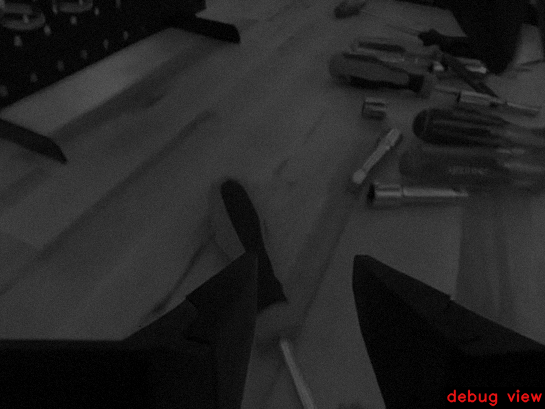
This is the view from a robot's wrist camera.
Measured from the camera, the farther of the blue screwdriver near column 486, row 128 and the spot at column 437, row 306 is the blue screwdriver near column 486, row 128.
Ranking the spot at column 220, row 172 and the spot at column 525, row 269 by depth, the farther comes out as the spot at column 220, row 172.
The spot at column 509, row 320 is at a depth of 19.0 centimetres.
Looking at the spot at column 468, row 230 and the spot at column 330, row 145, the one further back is the spot at column 330, row 145.
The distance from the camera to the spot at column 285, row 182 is 26.0 centimetres.
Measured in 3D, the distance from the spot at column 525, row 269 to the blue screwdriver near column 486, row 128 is 11.8 centimetres.
